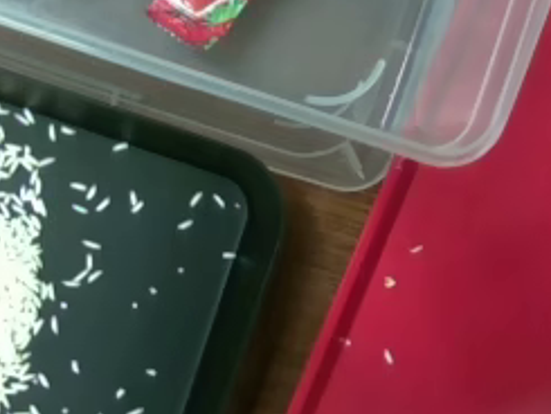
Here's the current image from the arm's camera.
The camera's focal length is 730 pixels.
(1) depth from camera for point (x=421, y=349)
I need it in centimeters. Answer in a sentence.
Solution: Its depth is about 32.1 centimeters.
(2) Estimate depth: point (x=228, y=338). I need it in centimeters. Tell me briefly.
Solution: 30.7 centimeters.
(3) how far away is point (x=129, y=127) from the camera in this shot
I need it in centimeters. Tell me briefly.
Solution: Around 30.1 centimeters.
(4) Depth reading at point (x=284, y=23)? I need it in centimeters. Answer in a sentence.
Solution: It's about 30.8 centimeters away.
(5) So how far away from us is point (x=178, y=214) in this picture? I need it in centimeters. Answer in a sentence.
Solution: The camera is 30.7 centimeters from point (x=178, y=214).
(6) Point (x=91, y=158) — depth? I need it in centimeters. Tell me briefly.
Solution: Maybe 30.1 centimeters.
(7) Straight-line distance, point (x=43, y=160) to point (x=129, y=127)? I need it in centimeters. Answer in a sentence.
Solution: That's roughly 3.5 centimeters.
(8) What's the distance to point (x=43, y=160) from the camera position? I need it in centimeters. Tell me briefly.
Solution: Somewhere near 29.9 centimeters.
